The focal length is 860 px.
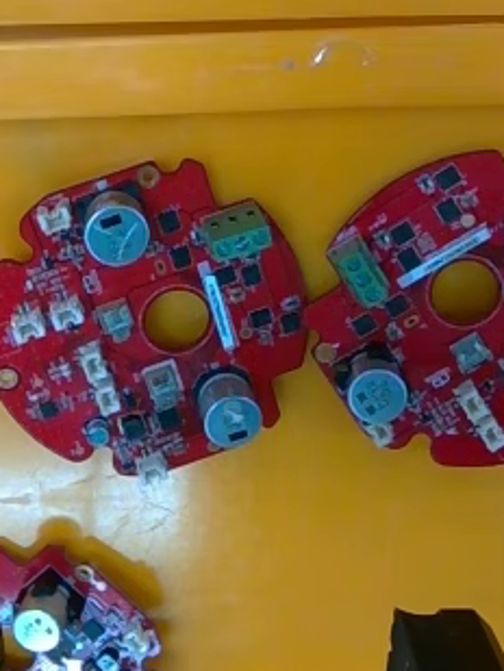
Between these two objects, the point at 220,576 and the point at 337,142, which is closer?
the point at 337,142

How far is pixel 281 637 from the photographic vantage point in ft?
1.018

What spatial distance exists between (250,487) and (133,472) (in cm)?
4.1

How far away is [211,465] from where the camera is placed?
27.4 cm

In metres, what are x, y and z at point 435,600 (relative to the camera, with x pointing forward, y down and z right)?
(0.307, 0.090, 0.062)

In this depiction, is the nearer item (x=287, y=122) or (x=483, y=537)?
(x=287, y=122)

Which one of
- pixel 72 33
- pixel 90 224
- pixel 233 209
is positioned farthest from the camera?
pixel 233 209

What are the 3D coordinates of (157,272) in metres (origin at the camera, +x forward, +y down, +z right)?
(0.233, -0.018, -0.026)

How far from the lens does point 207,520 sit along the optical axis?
0.284 m

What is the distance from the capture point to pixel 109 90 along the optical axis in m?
0.155

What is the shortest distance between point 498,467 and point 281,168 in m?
0.122

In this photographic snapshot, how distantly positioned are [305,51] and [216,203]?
0.083m

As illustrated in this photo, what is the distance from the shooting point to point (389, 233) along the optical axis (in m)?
0.236

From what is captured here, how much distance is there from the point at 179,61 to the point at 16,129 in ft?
0.276

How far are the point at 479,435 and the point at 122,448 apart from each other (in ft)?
0.337

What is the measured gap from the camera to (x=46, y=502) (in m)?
0.278

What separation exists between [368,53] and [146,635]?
211mm

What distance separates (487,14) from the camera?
5.99 inches

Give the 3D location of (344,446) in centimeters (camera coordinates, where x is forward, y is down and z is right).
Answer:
(27.3, 3.4, 2.8)

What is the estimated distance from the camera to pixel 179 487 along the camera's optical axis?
0.910 ft

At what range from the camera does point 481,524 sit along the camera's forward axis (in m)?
0.292

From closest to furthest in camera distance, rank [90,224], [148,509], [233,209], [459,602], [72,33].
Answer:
[72,33]
[90,224]
[233,209]
[148,509]
[459,602]
